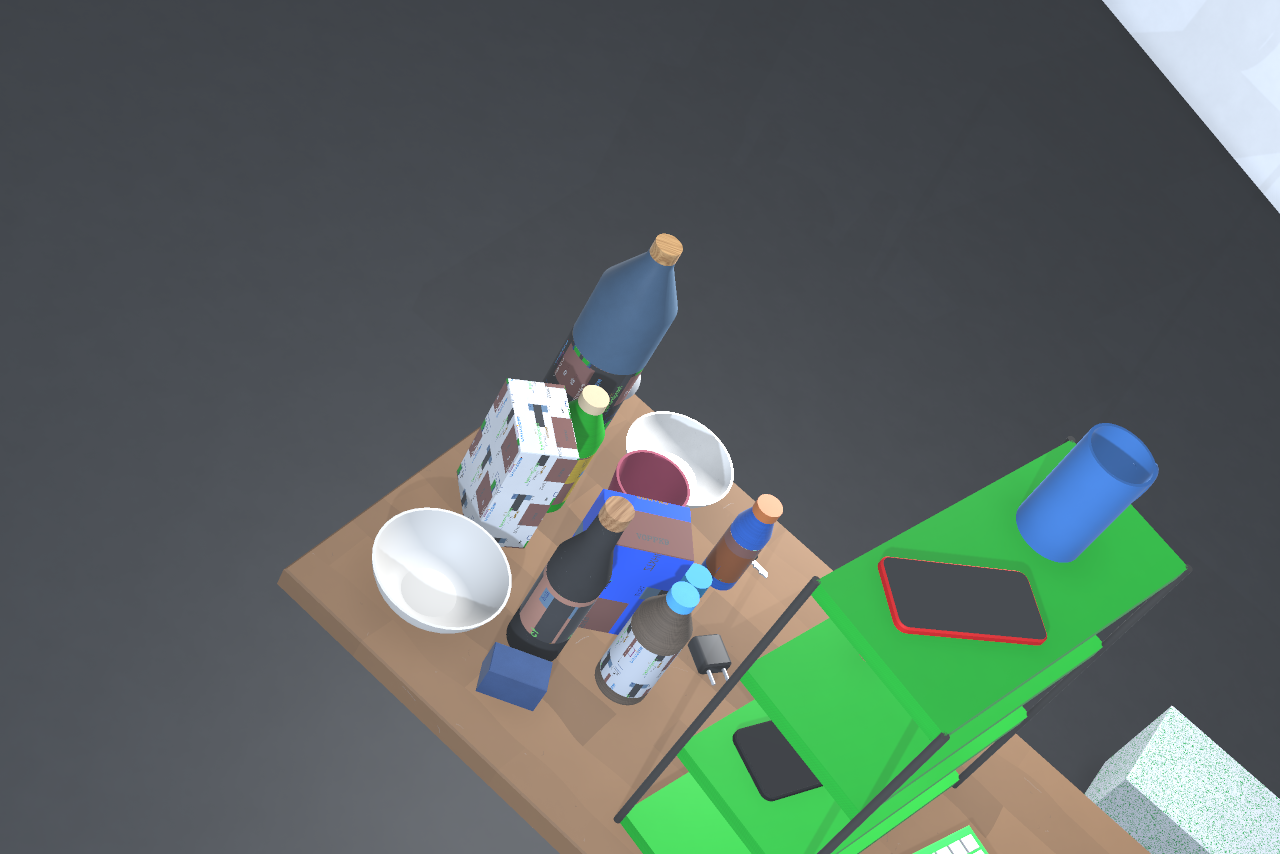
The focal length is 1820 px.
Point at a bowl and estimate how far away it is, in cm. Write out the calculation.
Location: (440, 570)
Endpoints: (373, 571), (509, 571)
Apparent span = 509 - 373 = 136 px
Real span ≈ 13.7 cm
Depth = focal length · real span / apparent span = 1820 · 13.7 / 136 = 183.3 cm
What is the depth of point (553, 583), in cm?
176.1
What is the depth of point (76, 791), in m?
2.40
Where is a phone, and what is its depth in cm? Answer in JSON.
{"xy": [961, 601], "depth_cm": 151.4}
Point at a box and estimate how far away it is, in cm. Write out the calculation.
Location: (518, 461)
Endpoints: (484, 527), (560, 385)
Apparent span = √((560 - 484)² + (527 - 385)²) = 161 px
Real span ≈ 16.6 cm
Depth = focal length · real span / apparent span = 1820 · 16.6 / 161 = 187.7 cm
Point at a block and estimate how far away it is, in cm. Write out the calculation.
Location: (514, 676)
Endpoints: (482, 665), (547, 688)
Apparent span = √((547 - 482)² + (688 - 665)²) = 69 px
Real span ≈ 6.8 cm
Depth = focal length · real span / apparent span = 1820 · 6.8 / 69 = 179.4 cm
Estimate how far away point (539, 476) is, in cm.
183.1
